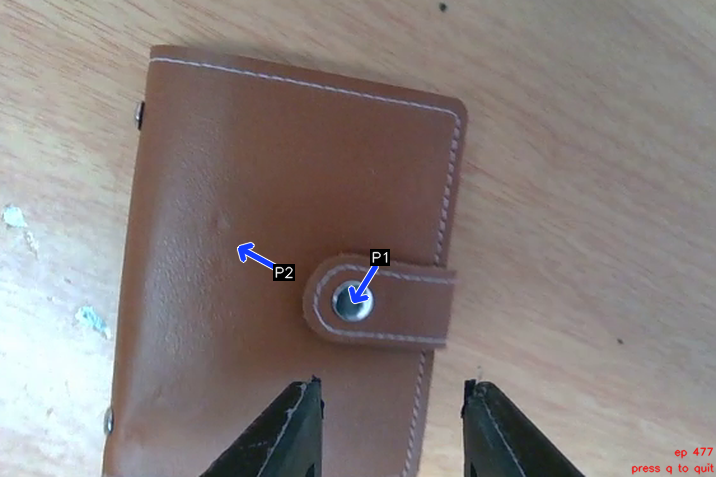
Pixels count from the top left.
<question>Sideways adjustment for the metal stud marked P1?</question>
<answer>left by 1 cm</answer>
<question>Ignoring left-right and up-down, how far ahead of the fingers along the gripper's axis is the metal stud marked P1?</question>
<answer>about 3 cm</answer>
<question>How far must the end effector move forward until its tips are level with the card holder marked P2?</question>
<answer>about 3 cm</answer>
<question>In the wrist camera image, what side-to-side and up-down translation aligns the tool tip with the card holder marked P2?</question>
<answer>left by 4 cm, then up by 2 cm</answer>
